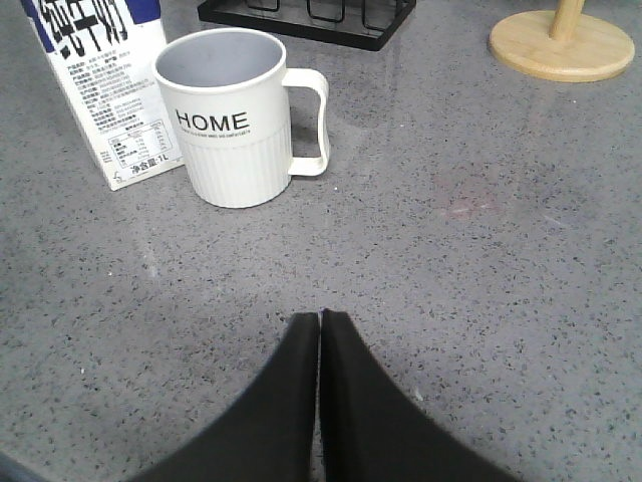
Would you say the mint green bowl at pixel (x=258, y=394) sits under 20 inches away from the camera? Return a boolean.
not found

Can the camera see the milk right now? Return a boolean.
true

If I drew a straight line from the point at (x=55, y=364) to the cup at pixel (x=232, y=115), how long would it be? Answer in inches. A rough figure will do. Just the number.
7

For this image, determine the depth of the point at (x=568, y=405). Answer in inches. A rough figure will do. Just the number.
10

How far off is the point at (x=154, y=16) from the point at (x=247, y=344)? Answer in inches. A rough figure will do. Just the number.
9

